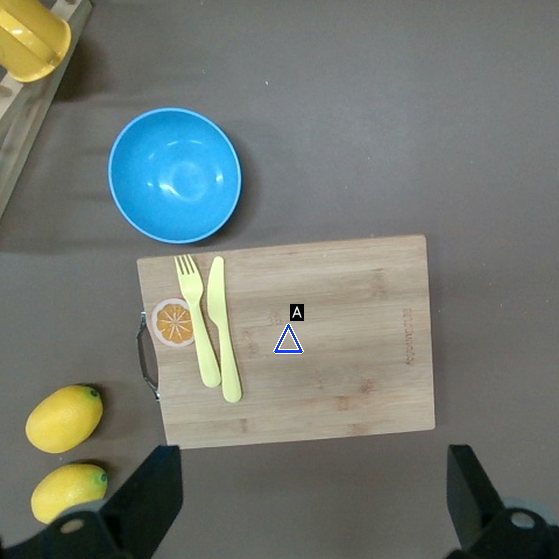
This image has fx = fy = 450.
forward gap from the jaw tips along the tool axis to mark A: 36.2 centimetres.
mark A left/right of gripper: Left.
